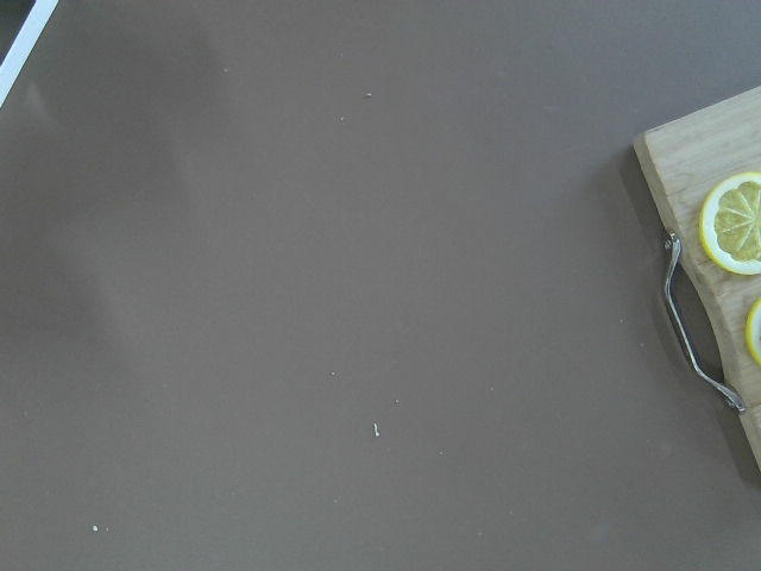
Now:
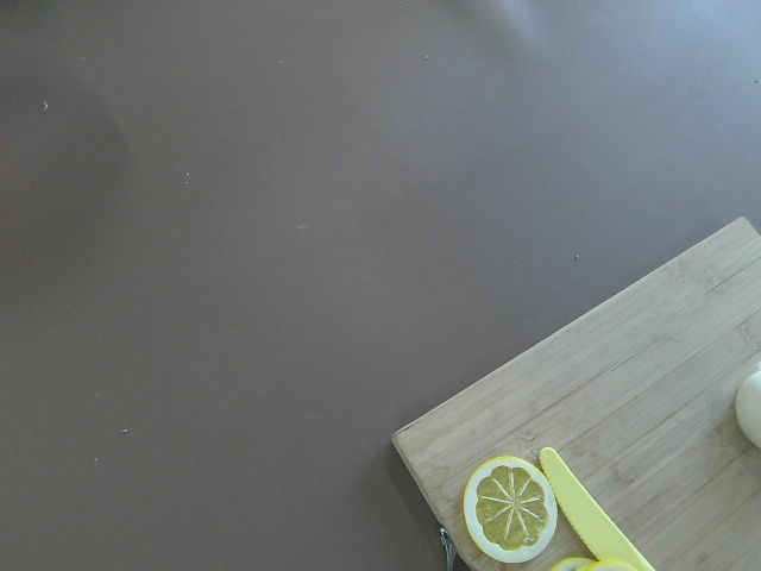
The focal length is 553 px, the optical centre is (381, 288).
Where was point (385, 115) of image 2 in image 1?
out of view
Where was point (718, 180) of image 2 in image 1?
out of view
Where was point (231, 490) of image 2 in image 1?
[466, 166]
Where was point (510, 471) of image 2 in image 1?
[757, 189]
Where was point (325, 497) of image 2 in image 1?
[555, 187]
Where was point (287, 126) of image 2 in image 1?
out of view
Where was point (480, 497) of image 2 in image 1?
[722, 208]
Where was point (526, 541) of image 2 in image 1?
[758, 257]
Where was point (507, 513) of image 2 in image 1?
[745, 227]
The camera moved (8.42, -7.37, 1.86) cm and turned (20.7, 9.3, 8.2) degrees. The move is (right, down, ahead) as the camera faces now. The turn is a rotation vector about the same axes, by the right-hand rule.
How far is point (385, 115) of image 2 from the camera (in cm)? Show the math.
Match in image 1: out of view, so can't triangulate
Depth ≈ 44.8 cm
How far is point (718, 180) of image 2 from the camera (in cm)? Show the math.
Match in image 1: out of view, so can't triangulate
Depth ≈ 46.7 cm
